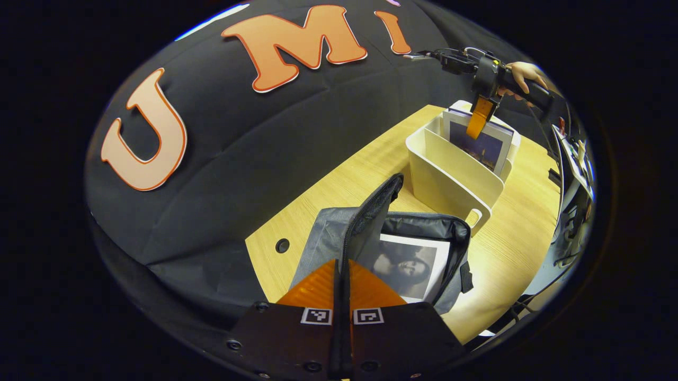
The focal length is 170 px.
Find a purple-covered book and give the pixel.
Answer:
[484, 145]

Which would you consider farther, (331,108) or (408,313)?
(331,108)

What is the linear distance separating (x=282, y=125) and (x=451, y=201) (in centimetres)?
47.1

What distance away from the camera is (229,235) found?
52.2 cm

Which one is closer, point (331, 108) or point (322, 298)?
point (322, 298)

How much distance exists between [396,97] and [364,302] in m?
0.774

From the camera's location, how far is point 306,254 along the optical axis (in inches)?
16.97

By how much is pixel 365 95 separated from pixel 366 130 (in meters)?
0.164

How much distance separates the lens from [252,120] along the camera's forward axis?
1.117 feet

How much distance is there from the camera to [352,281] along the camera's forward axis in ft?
0.333

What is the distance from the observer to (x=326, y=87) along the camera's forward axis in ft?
1.292

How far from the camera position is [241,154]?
1.254ft

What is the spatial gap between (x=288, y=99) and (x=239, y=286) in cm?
83.9

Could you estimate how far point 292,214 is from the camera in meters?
0.585

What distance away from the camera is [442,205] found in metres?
0.364

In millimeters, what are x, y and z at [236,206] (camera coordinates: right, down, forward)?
(-324, 44, 471)

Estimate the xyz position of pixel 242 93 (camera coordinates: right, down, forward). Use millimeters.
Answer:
(-217, -259, 274)

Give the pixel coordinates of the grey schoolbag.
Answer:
(450, 238)

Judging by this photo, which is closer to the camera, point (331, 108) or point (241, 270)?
point (331, 108)

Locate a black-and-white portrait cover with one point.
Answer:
[405,264]

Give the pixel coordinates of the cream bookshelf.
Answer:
(450, 174)
